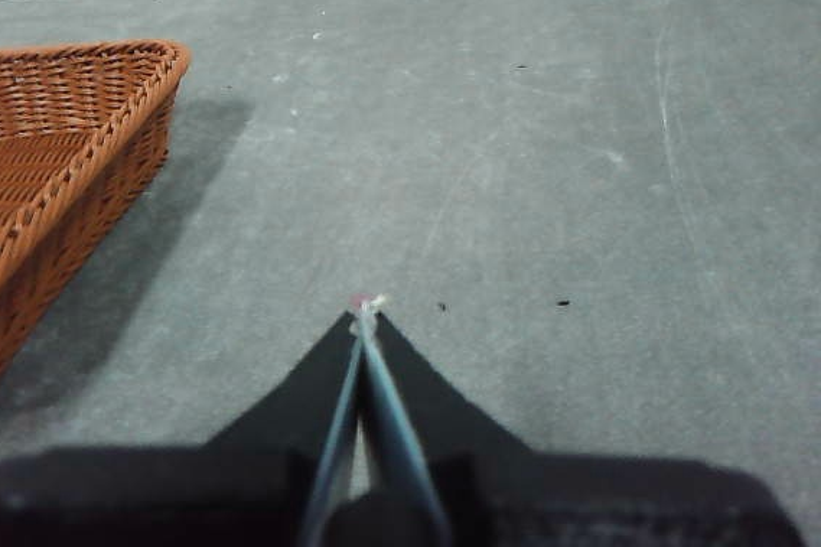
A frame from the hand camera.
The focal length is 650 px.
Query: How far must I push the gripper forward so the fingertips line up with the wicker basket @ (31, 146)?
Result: 0.307m forward.
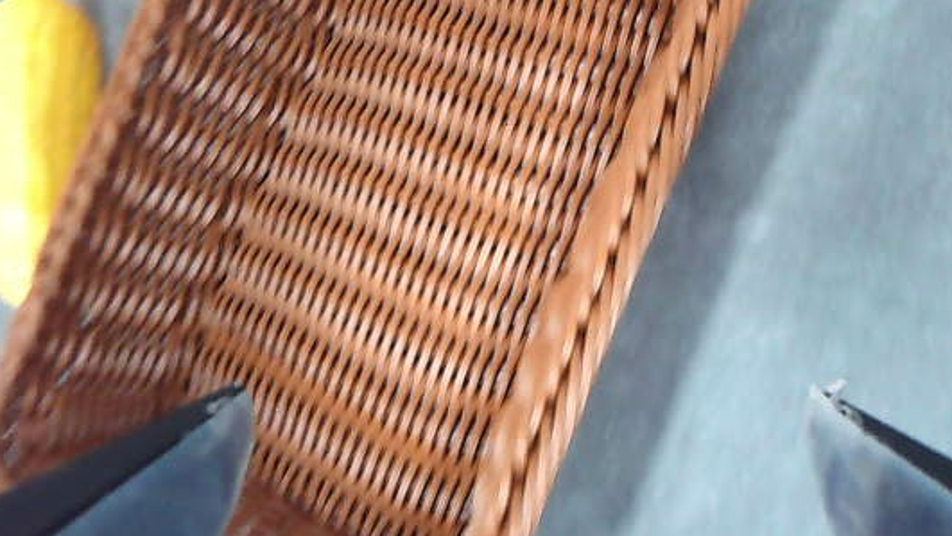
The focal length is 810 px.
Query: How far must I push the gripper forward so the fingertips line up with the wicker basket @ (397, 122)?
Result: 0.178m forward.
